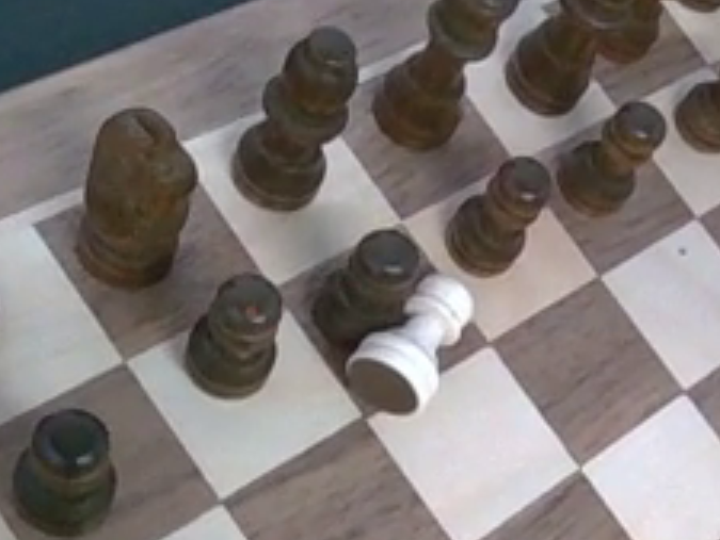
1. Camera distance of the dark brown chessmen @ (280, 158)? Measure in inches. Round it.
Somewhere near 9 in.
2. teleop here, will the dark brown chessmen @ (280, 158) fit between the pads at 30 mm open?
yes
